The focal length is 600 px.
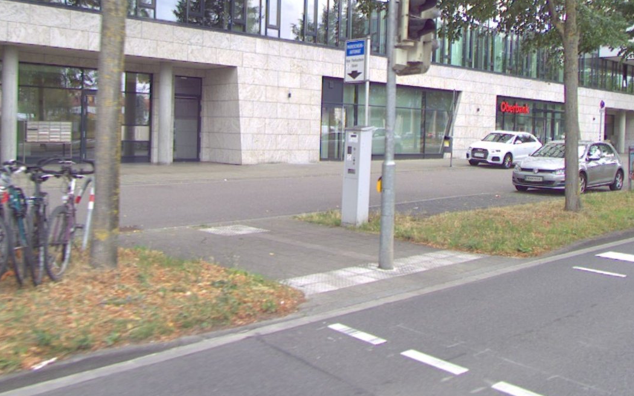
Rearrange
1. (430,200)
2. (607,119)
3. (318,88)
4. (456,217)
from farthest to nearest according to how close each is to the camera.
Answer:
1. (607,119)
2. (318,88)
3. (430,200)
4. (456,217)

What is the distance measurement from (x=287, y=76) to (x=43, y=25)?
967cm

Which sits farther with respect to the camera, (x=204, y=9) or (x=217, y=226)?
(x=204, y=9)

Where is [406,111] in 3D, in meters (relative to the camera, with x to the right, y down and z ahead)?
(4.40, -4.12, 29.91)

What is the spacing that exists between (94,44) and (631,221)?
15133 millimetres

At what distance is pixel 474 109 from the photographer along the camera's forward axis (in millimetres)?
33058

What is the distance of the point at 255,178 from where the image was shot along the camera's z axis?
17428mm

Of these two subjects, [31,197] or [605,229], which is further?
[605,229]

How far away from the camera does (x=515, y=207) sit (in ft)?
39.8

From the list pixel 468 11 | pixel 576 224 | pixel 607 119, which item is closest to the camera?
pixel 576 224

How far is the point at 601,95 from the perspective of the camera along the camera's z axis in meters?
44.0

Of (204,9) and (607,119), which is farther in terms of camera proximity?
(607,119)

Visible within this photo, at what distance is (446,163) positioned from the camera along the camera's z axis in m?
26.2

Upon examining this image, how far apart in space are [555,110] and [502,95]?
239 inches

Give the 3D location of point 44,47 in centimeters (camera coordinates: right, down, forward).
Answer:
(-864, -455, 1809)

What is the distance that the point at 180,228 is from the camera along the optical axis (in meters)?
9.54

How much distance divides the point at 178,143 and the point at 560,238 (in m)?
17.1

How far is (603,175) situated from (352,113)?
40.3 ft

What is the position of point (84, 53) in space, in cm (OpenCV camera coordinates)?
(-777, -463, 1915)

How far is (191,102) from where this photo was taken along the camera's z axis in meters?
24.7

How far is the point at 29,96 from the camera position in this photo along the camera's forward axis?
25525mm

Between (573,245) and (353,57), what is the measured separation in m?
4.61

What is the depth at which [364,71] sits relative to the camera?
34.4ft
